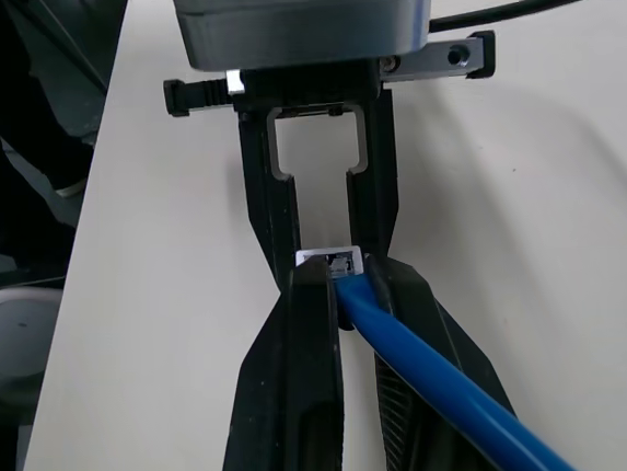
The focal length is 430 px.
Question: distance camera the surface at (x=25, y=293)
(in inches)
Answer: Looks like 12.8 in.

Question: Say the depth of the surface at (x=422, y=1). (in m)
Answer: I'd say 0.079 m.

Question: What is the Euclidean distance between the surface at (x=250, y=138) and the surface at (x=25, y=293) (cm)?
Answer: Close to 28.7 cm.

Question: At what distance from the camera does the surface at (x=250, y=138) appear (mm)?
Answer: Roughly 136 mm from the viewpoint.

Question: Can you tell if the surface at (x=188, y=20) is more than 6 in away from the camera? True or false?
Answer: false

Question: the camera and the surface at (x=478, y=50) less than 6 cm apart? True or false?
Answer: false

